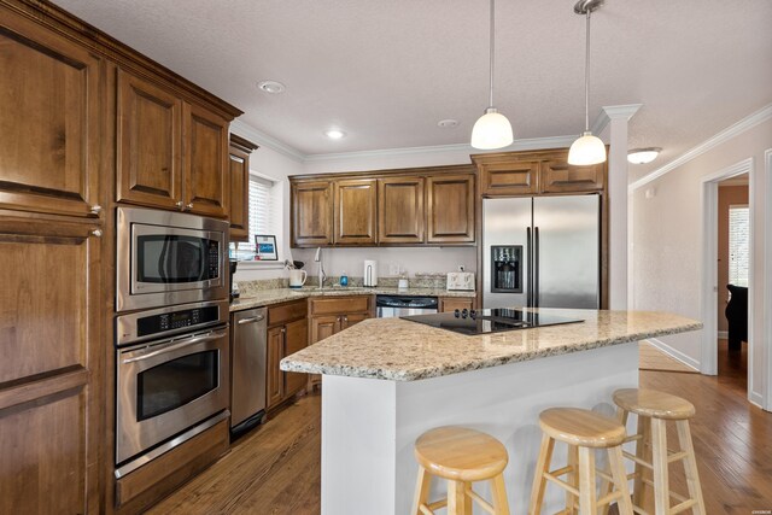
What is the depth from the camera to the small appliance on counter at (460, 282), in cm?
412.5
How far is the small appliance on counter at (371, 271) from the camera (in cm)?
450.4
